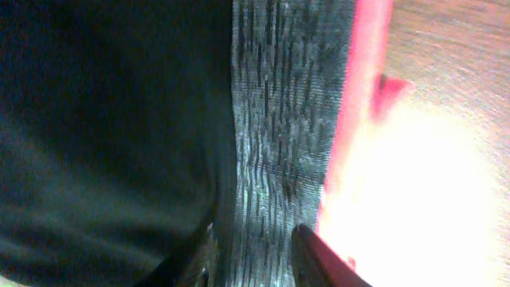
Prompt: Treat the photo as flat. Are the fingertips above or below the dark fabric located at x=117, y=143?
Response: Below.

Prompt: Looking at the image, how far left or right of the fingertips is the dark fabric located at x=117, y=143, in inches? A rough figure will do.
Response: Left 3 in.

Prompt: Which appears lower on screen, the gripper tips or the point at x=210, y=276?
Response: The point at x=210, y=276.

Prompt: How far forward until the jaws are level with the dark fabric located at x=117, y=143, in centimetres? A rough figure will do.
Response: 4 cm.

